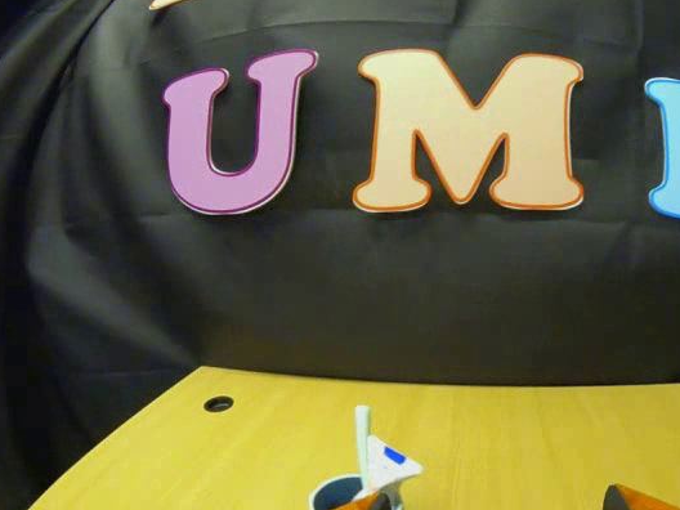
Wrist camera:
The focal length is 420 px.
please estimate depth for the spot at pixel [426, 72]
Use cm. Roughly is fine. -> 58 cm
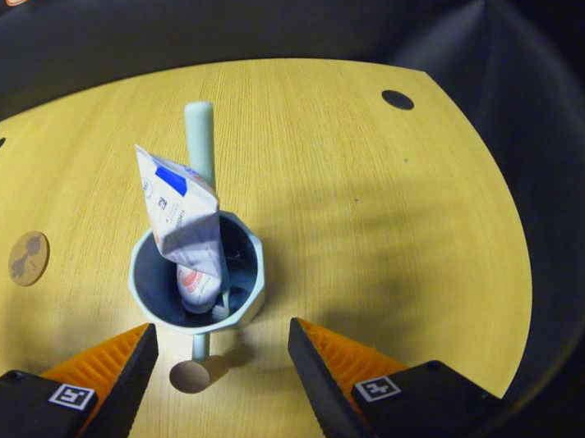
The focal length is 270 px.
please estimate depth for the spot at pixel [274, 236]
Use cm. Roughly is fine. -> 25 cm
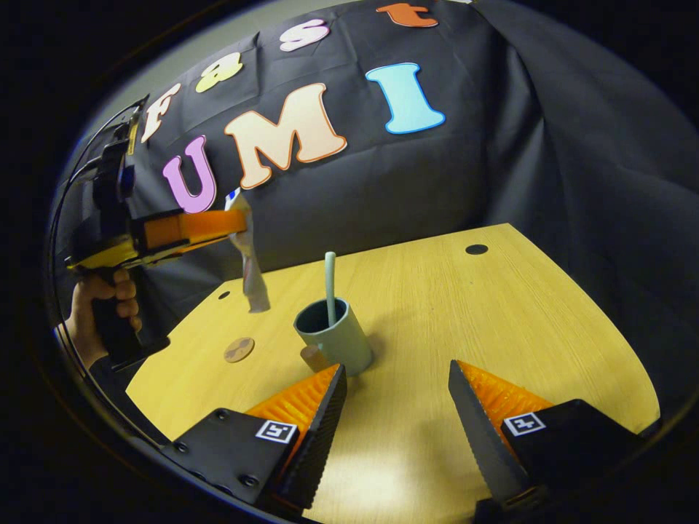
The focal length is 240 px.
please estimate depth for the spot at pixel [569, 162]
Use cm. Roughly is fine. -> 41 cm
